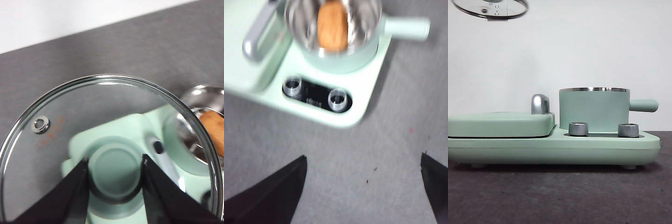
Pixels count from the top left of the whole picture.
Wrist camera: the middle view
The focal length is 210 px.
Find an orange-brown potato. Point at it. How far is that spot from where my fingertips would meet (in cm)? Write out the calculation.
Where the fingertips would meet: at (364, 161), depth ≈ 12.3 cm
Orange-brown potato: at (332, 25), depth ≈ 33.6 cm
Forward = object depth - fingertip depth = 33.6 - 12.3 = 21.3 cm
Right of the fingertips ≈ -5.0 cm
Down from the fingertips ≈ -16.6 cm
Distance = √(forward² + right² + down²) = √(21.3² + (-5.0)² + (-16.6)²) = 27.5 cm
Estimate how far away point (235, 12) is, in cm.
40.7
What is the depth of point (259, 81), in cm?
37.5
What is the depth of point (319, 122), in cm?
43.4
